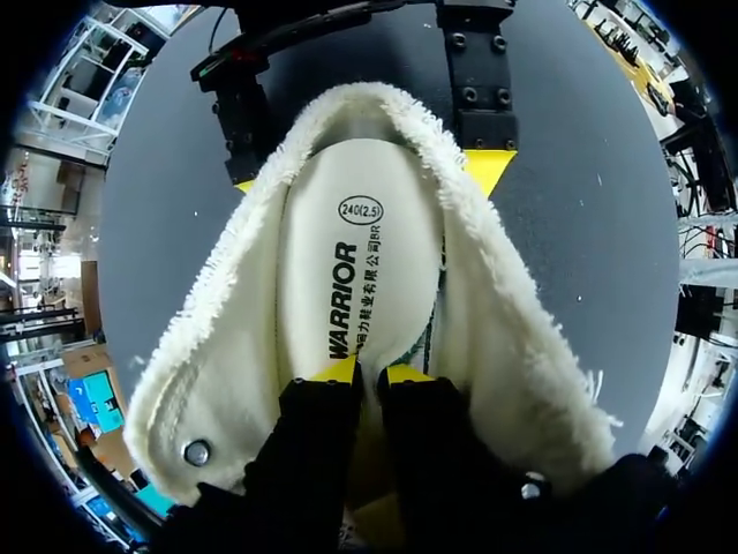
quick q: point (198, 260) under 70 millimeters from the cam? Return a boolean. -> False
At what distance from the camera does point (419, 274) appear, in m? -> 0.095 meters, roughly.
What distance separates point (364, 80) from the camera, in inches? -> The camera is 4.5 inches from point (364, 80).
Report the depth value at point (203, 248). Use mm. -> The camera is 132 millimeters from point (203, 248).
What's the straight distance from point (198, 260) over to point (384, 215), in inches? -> Estimated: 5.0 inches.
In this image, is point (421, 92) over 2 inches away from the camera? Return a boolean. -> True
